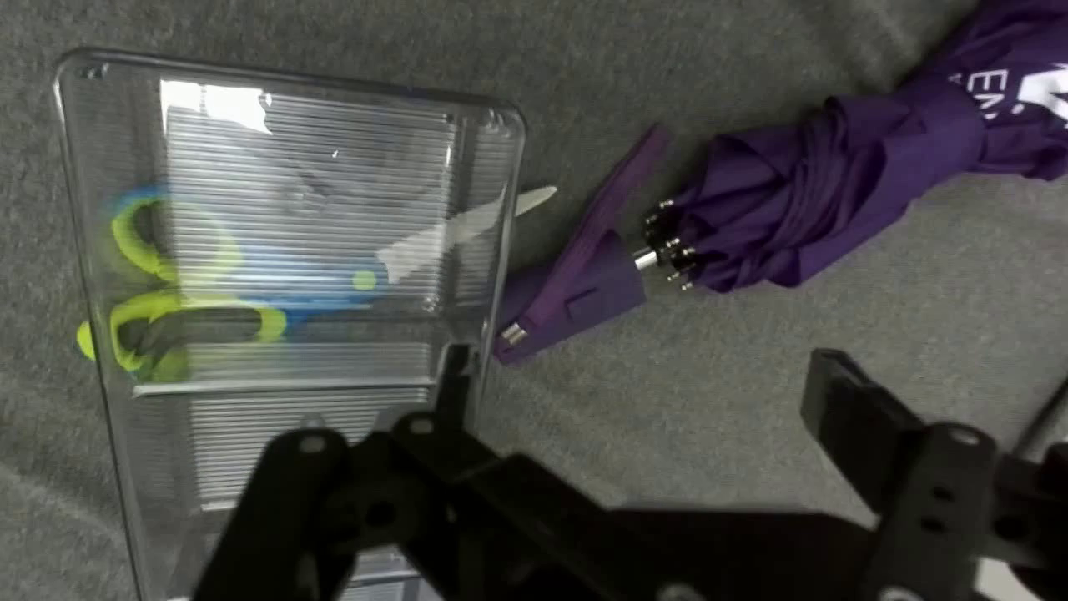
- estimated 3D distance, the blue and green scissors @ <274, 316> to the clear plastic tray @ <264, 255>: 2.8 centimetres
